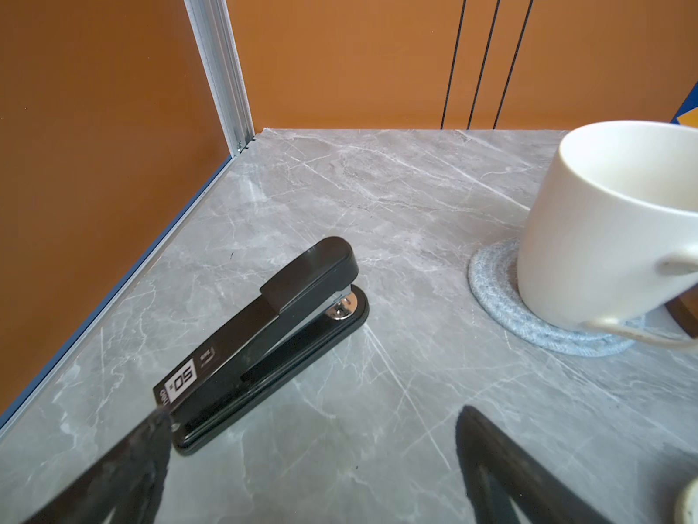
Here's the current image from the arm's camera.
Question: Which is further off, the black stapler at (x=269, y=335) or pixel (x=421, y=149)?
Answer: Of the pair the black stapler at (x=269, y=335) and pixel (x=421, y=149), the one farther out is pixel (x=421, y=149).

Question: What's the camera's distance to pixel (x=104, y=367)? Roughly is fine.
Answer: From the lens, pixel (x=104, y=367) is about 20 centimeters away.

Question: Next: pixel (x=62, y=311) or pixel (x=229, y=480), which is closer to the camera?
Answer: Of the two, pixel (x=62, y=311) and pixel (x=229, y=480), the one nearest the camera is pixel (x=229, y=480).

